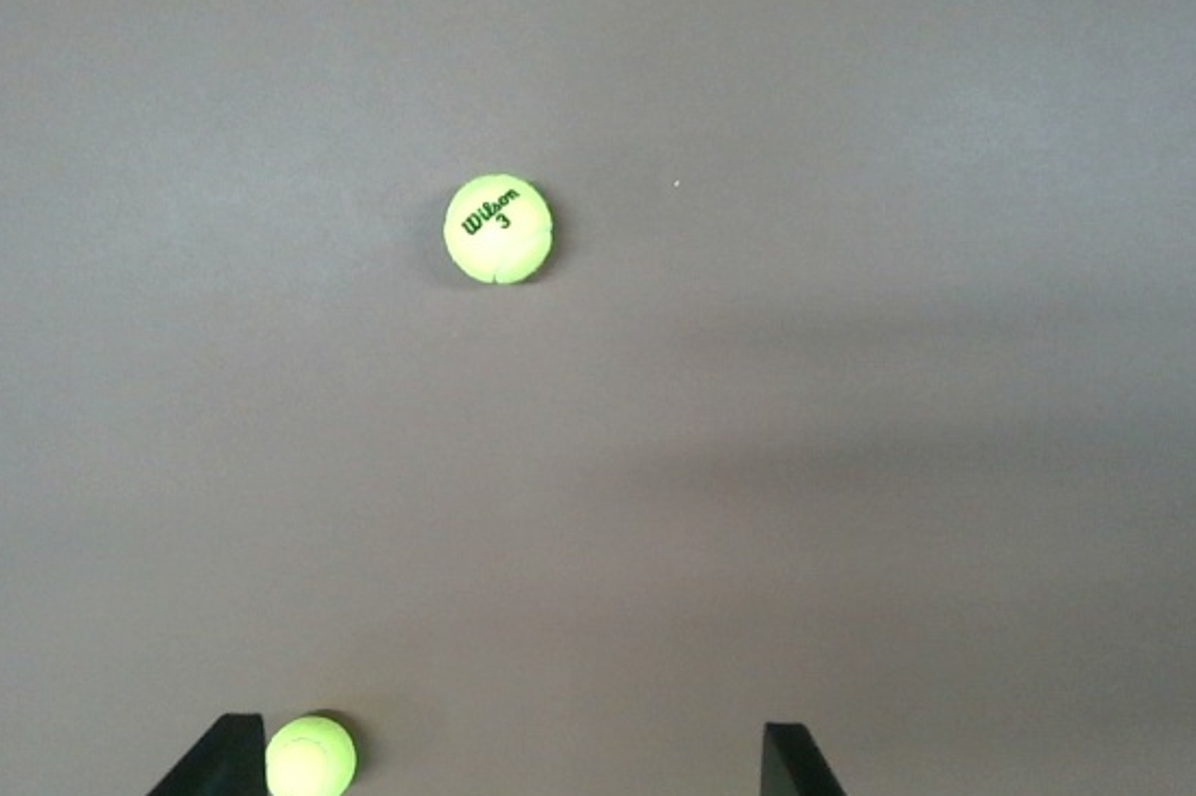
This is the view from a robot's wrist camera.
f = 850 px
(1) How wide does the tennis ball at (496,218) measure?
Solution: 6.7 centimetres
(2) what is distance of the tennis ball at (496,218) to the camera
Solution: 51.7 centimetres
